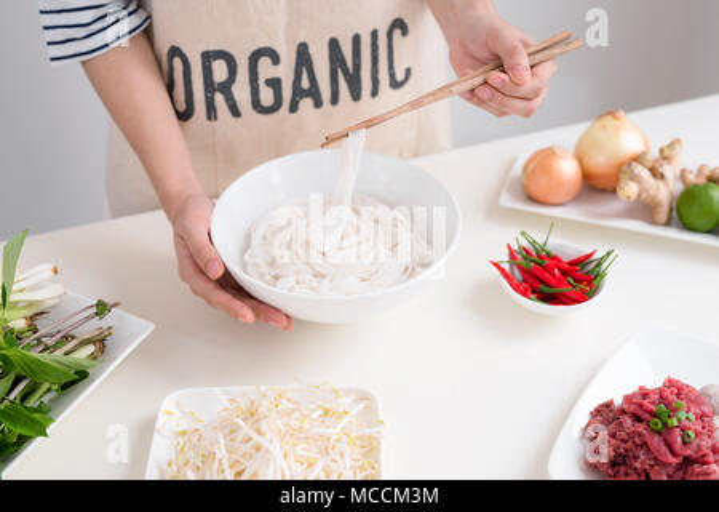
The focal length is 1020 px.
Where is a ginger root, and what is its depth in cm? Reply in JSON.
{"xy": [652, 180], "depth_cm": 91.7}
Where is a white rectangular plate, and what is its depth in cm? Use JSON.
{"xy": [213, 407], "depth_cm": 75.6}
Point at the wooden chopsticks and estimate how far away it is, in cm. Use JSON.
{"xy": [462, 85], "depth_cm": 82.9}
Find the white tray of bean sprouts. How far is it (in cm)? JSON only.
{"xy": [267, 434], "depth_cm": 71.7}
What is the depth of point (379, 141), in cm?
106.3
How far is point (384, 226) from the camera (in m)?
0.860
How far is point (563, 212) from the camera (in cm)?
94.9
